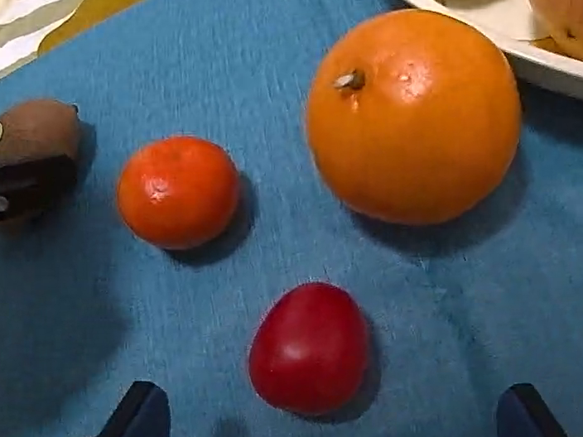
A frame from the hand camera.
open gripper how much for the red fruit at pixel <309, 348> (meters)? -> 0.031 m.
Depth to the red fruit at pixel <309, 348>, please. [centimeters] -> 12.6 cm.
